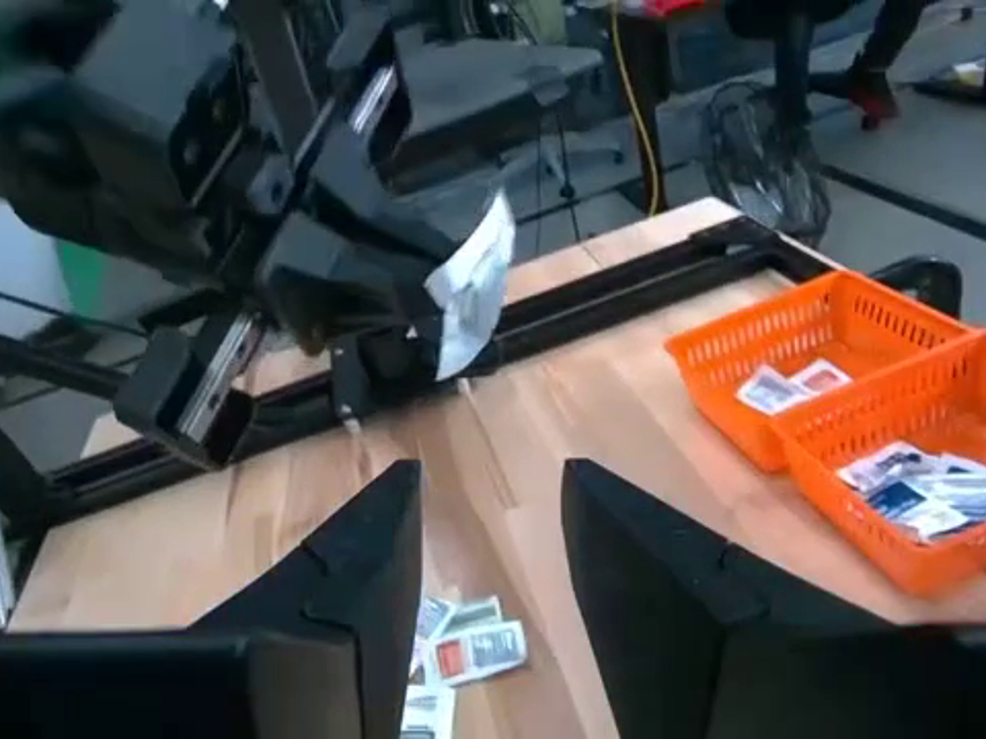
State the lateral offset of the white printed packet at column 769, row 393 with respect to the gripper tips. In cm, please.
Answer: right: 22.9
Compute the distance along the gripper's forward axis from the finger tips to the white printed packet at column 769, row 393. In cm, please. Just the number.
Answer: 34.6
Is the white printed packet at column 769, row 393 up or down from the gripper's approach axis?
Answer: down
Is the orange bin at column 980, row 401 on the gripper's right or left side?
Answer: right
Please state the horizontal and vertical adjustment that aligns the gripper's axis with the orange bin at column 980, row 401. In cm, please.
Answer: right: 32.6 and down: 10.8
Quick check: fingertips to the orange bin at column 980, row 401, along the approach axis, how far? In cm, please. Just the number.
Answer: 27.9
